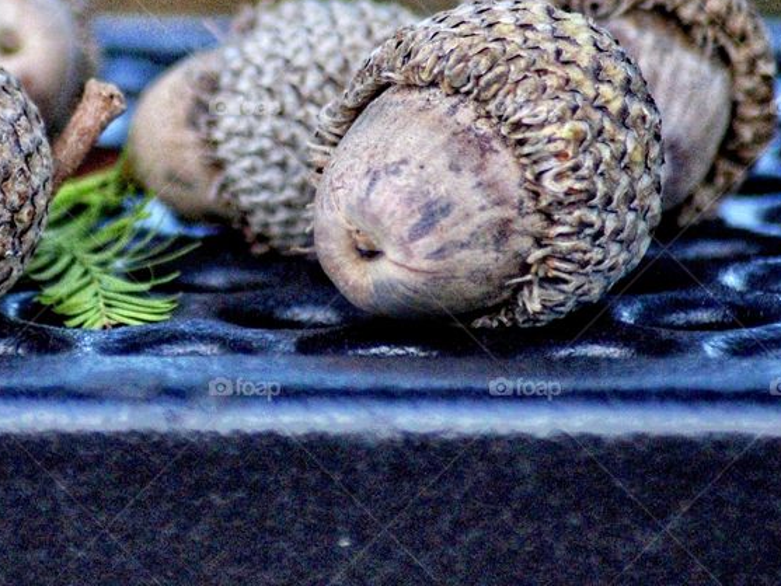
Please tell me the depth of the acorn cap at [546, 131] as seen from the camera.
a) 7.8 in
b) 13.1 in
a
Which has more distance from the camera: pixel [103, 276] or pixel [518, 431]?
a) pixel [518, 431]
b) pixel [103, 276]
b
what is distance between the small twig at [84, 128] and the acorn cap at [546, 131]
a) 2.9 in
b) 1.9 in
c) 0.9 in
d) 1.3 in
b
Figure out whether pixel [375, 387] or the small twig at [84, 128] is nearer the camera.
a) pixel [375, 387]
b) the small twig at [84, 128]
a
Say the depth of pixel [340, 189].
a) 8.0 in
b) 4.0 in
a
